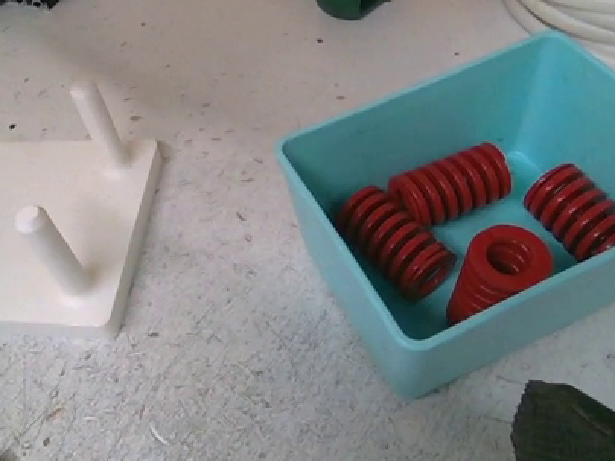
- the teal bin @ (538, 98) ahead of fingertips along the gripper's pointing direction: 0.21 m
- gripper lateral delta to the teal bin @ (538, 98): 0.14 m right
